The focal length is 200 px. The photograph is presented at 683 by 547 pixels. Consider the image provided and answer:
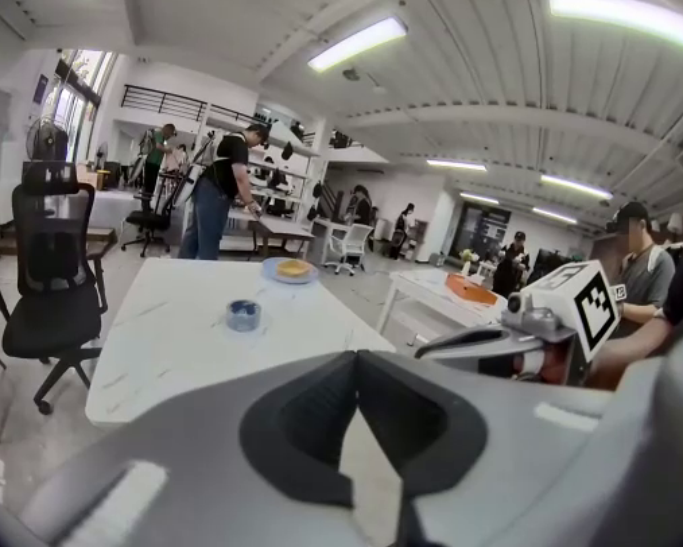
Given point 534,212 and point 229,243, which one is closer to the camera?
point 229,243

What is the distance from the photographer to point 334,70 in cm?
198.3

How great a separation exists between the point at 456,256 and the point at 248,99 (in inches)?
356.43

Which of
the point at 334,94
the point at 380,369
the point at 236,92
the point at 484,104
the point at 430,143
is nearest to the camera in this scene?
the point at 380,369

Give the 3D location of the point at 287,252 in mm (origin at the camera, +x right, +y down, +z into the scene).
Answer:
(-681, -258, 2506)

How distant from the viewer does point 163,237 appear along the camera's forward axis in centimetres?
242.8

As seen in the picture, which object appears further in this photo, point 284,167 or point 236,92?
point 236,92

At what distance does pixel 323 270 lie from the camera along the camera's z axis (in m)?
3.308

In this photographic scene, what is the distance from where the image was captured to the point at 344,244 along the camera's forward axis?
309.8 centimetres

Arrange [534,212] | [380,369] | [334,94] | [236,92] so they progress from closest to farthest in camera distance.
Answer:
[380,369] < [334,94] < [534,212] < [236,92]

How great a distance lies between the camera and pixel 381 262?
4.829m

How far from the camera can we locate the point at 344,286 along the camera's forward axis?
9.512 ft

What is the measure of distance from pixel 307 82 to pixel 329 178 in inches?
150.71

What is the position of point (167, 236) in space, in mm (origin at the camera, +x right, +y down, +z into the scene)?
(-2616, -498, 2488)

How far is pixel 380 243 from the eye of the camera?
5480 millimetres

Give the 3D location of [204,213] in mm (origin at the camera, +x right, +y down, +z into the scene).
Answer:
(-1222, -508, 1555)

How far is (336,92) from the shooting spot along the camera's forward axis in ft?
8.396

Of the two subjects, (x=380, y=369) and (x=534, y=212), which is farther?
(x=534, y=212)

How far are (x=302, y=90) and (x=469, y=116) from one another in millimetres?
2745

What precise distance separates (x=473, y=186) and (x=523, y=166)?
6.757 ft

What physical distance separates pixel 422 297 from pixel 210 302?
99.9 centimetres

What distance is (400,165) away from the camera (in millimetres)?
5082

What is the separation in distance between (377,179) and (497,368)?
616.1 cm
